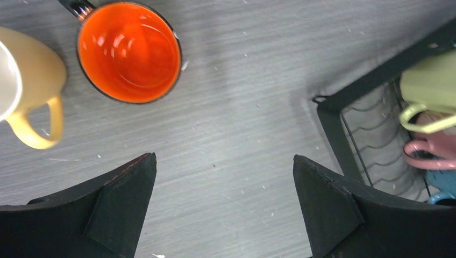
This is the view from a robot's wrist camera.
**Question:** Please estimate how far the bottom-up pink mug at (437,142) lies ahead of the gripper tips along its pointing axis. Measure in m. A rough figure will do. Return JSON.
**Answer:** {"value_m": 0.11}

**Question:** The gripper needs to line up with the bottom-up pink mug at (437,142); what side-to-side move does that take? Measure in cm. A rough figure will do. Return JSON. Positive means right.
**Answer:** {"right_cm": 30}

